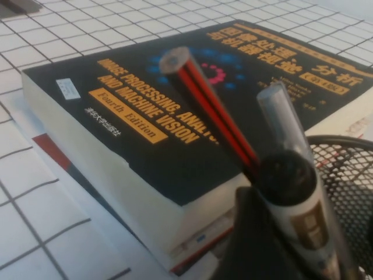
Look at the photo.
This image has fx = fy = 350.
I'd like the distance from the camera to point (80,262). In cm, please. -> Approximately 21.6 cm
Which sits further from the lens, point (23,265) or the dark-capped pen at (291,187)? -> Point (23,265)
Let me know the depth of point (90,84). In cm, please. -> Approximately 27.1 cm
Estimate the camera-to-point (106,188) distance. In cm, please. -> Approximately 23.7 cm
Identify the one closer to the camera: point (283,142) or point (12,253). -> Point (283,142)
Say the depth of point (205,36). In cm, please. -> Approximately 37.1 cm
